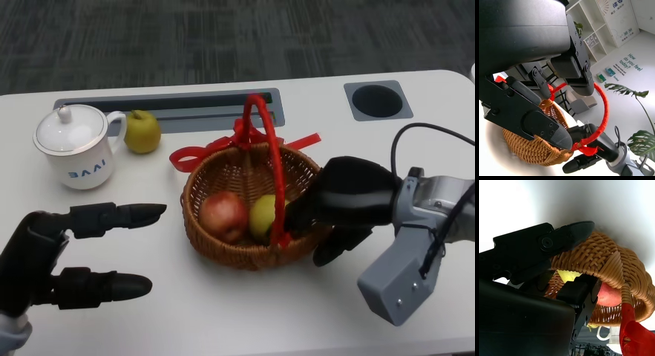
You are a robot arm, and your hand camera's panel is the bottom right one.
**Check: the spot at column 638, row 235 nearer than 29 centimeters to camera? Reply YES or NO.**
YES

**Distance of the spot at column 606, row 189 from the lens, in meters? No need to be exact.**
0.15 meters

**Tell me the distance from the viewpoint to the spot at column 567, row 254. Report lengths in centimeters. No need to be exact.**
13 centimeters

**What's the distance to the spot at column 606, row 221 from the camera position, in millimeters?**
188 millimeters

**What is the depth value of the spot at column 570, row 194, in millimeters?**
168 millimeters

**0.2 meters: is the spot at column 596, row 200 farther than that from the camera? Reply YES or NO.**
NO

